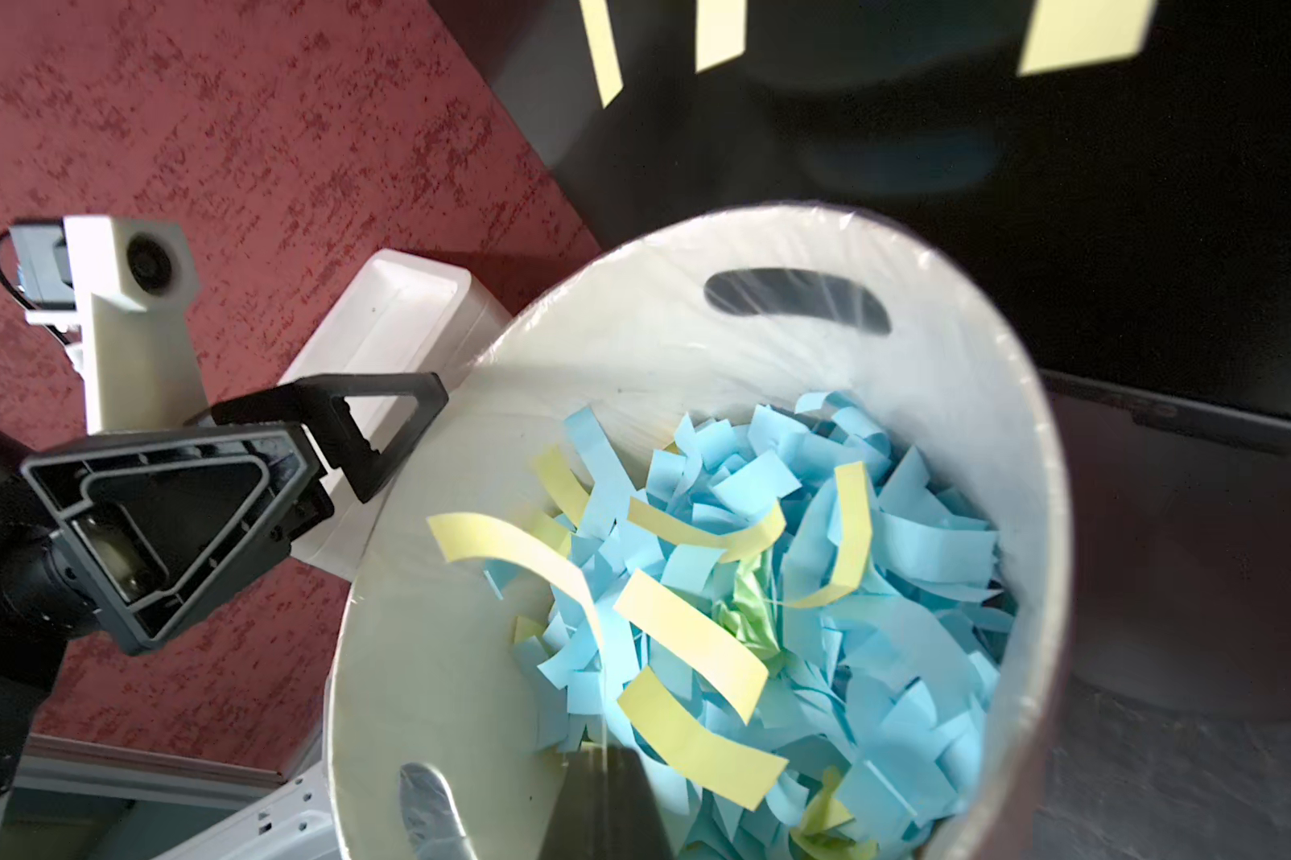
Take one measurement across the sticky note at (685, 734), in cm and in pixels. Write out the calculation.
True span ≈ 6.2 cm
Opposite edges: (622, 693), (768, 790)
Span in pixels = sqrt((768 - 622)^2 + (790 - 693)^2) = 175 px
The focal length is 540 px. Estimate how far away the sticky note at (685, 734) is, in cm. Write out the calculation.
Distance from the camera = focal length * true span / span in pixels = 540 * 6.2 / 175 = 19.1 cm
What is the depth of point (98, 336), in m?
0.198
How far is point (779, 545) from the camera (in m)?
0.225
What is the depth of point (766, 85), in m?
0.197
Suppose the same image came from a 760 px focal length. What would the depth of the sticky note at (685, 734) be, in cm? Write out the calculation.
Distance from the camera = focal length * true span / span in pixels = 760 * 6.2 / 175 = 26.9 cm
